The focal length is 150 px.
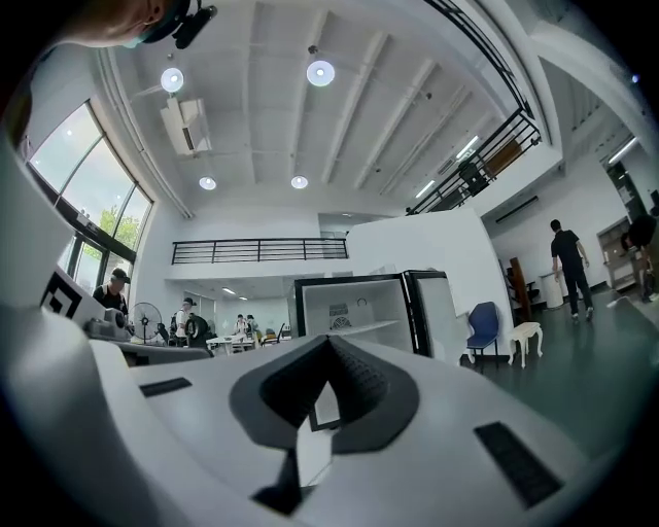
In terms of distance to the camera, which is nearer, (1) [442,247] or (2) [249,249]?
(1) [442,247]

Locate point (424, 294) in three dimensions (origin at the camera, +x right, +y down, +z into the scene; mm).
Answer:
(354, 130, 517)

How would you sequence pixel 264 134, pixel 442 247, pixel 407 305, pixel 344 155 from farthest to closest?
pixel 344 155, pixel 264 134, pixel 442 247, pixel 407 305

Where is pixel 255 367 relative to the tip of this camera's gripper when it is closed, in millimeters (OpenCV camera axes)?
(-27, -3, -47)

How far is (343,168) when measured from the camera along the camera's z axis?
4.977 m

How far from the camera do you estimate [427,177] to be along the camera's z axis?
5056 millimetres

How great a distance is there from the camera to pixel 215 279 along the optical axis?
12.578ft

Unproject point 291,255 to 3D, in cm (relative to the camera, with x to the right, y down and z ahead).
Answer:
(-113.1, -12.3, 458.6)

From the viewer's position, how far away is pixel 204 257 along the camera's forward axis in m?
3.918

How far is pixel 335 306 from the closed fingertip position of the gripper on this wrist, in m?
0.572

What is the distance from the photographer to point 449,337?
0.520 meters

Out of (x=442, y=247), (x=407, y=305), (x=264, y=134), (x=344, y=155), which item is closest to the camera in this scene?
(x=407, y=305)

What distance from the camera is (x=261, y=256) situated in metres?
4.354

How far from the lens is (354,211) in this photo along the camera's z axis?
563.1 cm

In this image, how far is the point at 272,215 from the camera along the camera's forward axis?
4.873 m

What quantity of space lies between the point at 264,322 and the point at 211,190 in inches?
200.30

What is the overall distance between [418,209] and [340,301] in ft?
15.269

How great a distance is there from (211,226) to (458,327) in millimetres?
5929

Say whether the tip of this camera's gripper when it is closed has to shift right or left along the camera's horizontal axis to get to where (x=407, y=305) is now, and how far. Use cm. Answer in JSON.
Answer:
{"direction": "right", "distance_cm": 29.5}

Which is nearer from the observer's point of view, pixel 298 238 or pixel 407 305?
pixel 407 305

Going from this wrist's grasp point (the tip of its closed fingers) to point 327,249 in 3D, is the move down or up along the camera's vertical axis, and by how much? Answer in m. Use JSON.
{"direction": "up", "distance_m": 0.380}

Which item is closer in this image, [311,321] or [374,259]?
[311,321]

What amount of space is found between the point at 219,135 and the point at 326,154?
10.697ft

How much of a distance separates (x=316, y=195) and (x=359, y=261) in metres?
3.108

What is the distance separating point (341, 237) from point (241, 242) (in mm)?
3330

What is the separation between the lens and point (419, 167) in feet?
15.591

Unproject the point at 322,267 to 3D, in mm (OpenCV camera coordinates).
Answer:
(-197, 213, 4525)
